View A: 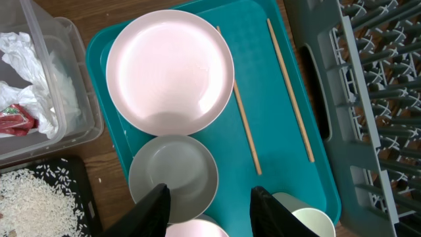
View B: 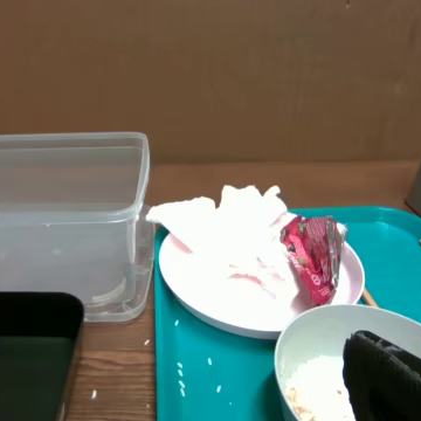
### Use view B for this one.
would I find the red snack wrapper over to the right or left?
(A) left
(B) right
B

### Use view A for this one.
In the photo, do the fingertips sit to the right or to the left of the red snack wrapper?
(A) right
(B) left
A

